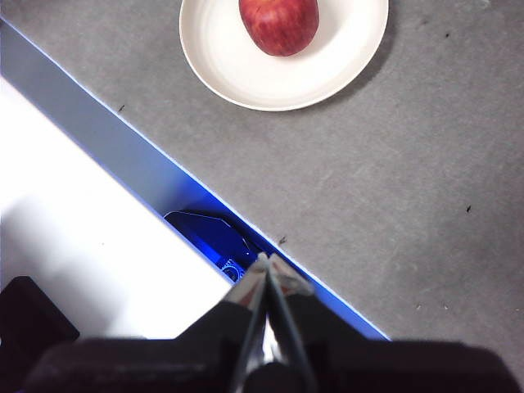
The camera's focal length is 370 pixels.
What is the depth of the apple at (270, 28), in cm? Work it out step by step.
True size ≈ 6.5 cm
Edges: (246, 28), (317, 28)
Apparent size = 317 - 246 = 71 px
Depth = focal length * true size / apparent size = 370 * 6.5 / 71 = 33.9 cm
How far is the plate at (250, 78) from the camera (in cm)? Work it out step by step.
True size ≈ 17.8 cm
Edges: (186, 55), (372, 55)
Apparent size = 372 - 186 = 186 px
Depth = focal length * true size / apparent size = 370 * 17.8 / 186 = 35.4 cm
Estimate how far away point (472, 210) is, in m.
0.316
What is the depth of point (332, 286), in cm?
32.3
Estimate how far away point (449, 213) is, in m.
0.319
